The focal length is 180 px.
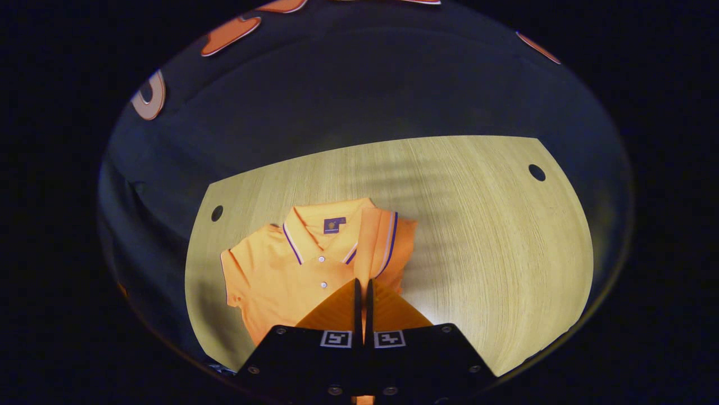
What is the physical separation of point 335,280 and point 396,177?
0.241 m

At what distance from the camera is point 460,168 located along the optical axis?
325mm

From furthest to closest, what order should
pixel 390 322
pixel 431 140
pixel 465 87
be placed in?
pixel 431 140
pixel 465 87
pixel 390 322

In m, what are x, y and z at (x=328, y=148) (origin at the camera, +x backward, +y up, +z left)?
(-0.416, 0.161, 0.078)

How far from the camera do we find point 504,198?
0.269 metres

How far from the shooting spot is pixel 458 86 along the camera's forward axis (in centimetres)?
21.9

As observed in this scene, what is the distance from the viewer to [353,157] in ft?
1.294

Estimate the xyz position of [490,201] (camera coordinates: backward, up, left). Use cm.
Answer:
(-27.5, 1.1, -24.2)

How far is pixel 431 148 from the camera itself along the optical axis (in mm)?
367

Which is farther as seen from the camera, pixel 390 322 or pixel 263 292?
pixel 263 292

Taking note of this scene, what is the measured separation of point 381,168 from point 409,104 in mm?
161

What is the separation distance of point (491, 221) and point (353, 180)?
0.928 feet

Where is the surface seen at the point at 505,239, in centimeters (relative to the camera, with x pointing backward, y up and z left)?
(-23.3, -6.3, -25.0)

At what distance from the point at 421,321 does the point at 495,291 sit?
223 millimetres

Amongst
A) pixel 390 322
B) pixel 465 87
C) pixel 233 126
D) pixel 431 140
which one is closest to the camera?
pixel 390 322

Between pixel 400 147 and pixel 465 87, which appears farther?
pixel 400 147

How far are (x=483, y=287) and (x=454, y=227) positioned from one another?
0.126 metres

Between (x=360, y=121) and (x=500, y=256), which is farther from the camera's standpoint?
(x=360, y=121)

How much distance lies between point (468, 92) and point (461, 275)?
0.367 metres

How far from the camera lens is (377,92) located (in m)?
0.257

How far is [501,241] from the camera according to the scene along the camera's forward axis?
23.3 cm

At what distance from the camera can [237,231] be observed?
34.9 centimetres

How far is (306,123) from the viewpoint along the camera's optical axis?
32.2 cm
